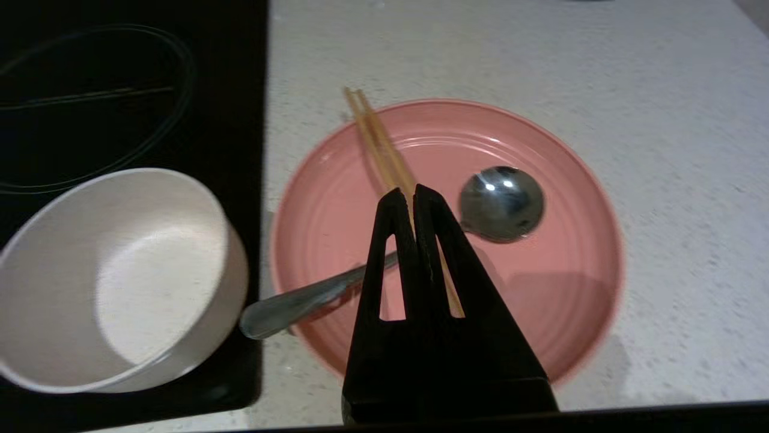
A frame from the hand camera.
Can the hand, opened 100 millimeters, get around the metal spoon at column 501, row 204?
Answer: yes
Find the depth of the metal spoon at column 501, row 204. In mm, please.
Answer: Around 243 millimeters.
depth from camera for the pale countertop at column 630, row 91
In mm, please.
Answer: Somewhere near 312 millimeters.
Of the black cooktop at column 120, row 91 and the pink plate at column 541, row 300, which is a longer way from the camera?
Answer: My answer is the black cooktop.
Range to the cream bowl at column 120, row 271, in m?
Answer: I'd estimate 0.245 meters.
